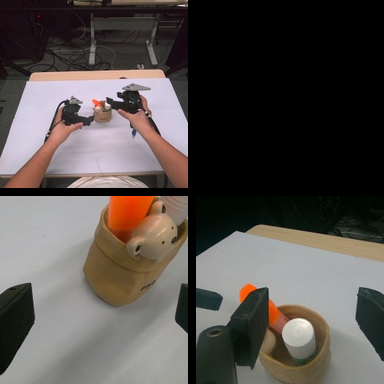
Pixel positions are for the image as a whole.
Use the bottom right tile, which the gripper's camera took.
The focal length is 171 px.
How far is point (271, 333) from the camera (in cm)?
16.6
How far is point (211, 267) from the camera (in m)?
0.418
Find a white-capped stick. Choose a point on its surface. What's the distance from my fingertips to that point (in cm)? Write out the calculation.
Where the fingertips would meet: pixel (310, 299), depth: about 11.2 cm
White-capped stick: pixel (299, 336), depth: about 13.0 cm
Ahead = object depth - fingertip depth = 13.0 - 11.2 = 1.8 cm
Right of the fingertips: about -0.8 cm
Down from the fingertips: about 2.9 cm
Straight-line distance = sqrt(ahead^2 + right^2 + down^2) = sqrt(1.8^2 + (-0.8)^2 + 2.9^2) = 3.5 cm
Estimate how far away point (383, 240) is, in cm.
141.4
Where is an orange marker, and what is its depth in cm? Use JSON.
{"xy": [274, 317], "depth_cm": 16.0}
